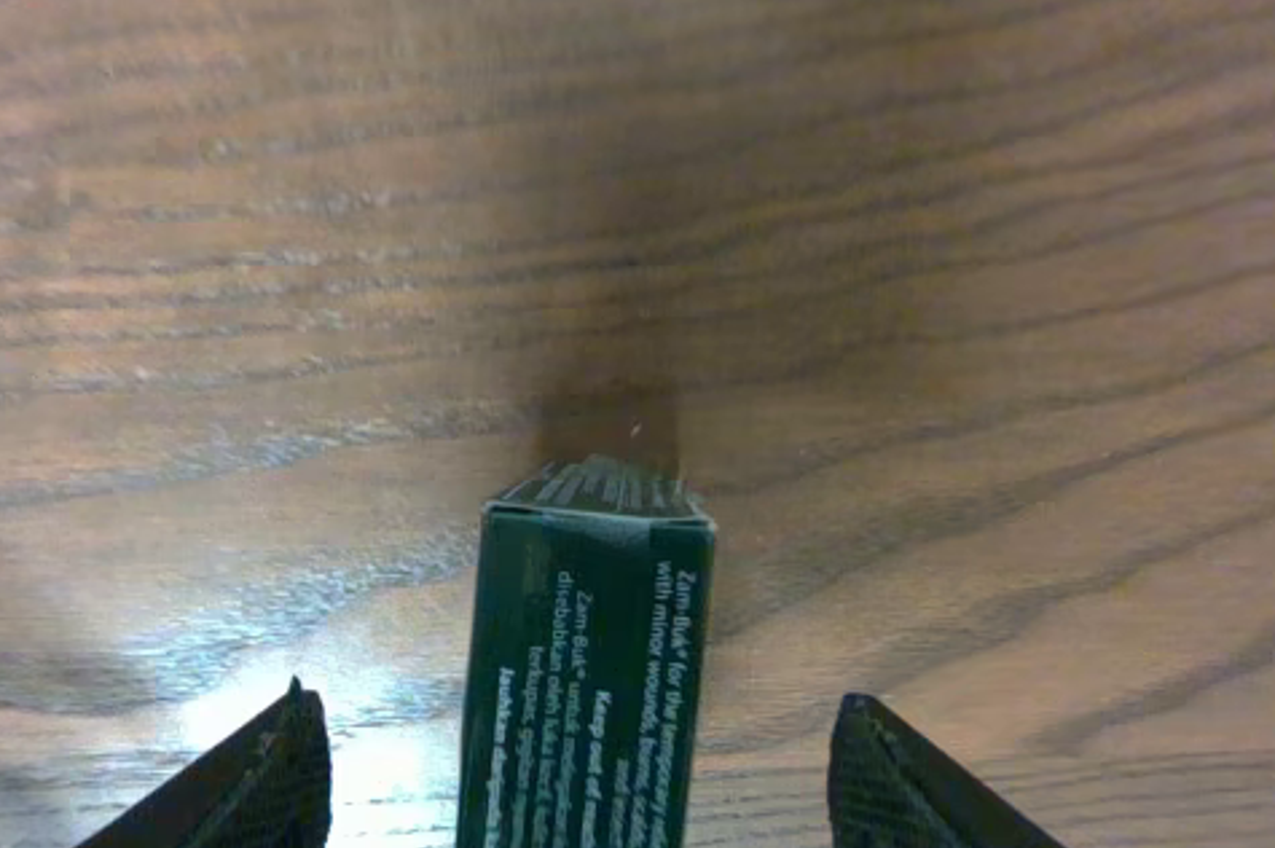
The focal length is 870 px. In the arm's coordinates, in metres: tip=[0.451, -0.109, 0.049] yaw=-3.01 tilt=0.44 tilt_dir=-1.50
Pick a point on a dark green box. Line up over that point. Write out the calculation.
Dark green box: at (599, 532)
Where the gripper would land: (575, 764)
Error right in the image: about 0.003 m
Error up in the image: about 0.027 m
Image right, in the arm's axes = (cos(yaw), sin(yaw)) = (cos(-3.01), sin(-3.01)) = (-0.991, -0.131)
Image up, in the arm's axes = (-sin(yaw), cos(yaw)) = (0.131, -0.991)
Move = error right * image right + error up * image up = 0.003 * (-0.991, -0.131) + 0.027 * (0.131, -0.991) = (0.001, -0.027) m
Target = tip + move = (0.451, -0.109) + (0.001, -0.027) = (0.452, -0.136) m
Length of the move = sqrt(0.001^2 + (-0.027)^2) = 0.027 m
Lined up before the move (within 0.02 m)? 0.027 >= 0.02, so no
